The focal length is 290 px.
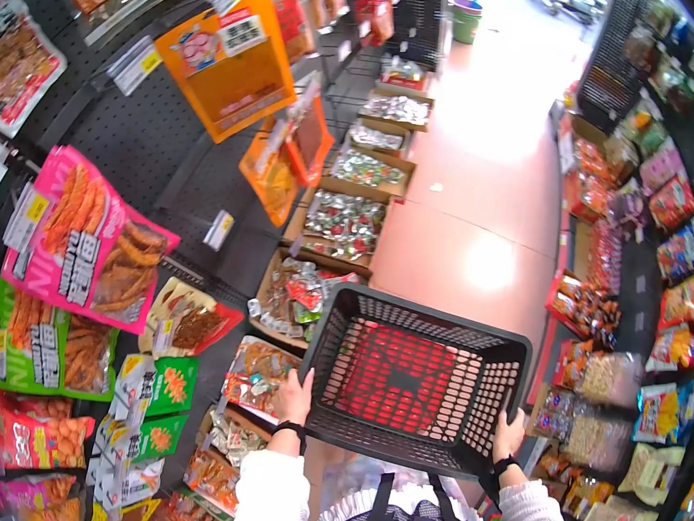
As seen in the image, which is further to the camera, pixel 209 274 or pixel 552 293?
pixel 552 293

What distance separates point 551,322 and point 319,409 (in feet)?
3.519

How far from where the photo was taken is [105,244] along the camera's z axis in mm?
275

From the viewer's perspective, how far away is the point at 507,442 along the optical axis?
44.5 cm

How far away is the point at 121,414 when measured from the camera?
365 millimetres

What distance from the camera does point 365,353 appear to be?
80.5cm

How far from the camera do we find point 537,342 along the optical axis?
1128 millimetres

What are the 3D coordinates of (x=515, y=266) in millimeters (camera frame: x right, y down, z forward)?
(883, 23, 1339)

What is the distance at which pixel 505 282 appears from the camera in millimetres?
1318

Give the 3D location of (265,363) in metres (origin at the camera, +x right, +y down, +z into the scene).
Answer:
(-0.309, 0.393, 1.035)

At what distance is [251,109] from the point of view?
0.495m

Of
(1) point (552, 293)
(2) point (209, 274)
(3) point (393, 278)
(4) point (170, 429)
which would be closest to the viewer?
(4) point (170, 429)

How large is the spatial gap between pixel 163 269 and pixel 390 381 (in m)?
0.676

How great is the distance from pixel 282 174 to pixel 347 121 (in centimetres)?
85.2

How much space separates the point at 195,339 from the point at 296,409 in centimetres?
27.3

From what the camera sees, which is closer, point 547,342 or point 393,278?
point 547,342

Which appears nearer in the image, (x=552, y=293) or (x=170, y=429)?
(x=170, y=429)

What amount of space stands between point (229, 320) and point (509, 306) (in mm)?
1242

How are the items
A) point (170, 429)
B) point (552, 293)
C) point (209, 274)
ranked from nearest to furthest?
point (170, 429) → point (209, 274) → point (552, 293)

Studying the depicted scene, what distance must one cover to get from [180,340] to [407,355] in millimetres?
599

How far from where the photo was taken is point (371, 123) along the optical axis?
4.643 feet

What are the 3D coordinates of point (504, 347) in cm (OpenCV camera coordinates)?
(47.5, 25.3, 75.1)

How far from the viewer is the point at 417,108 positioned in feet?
4.708
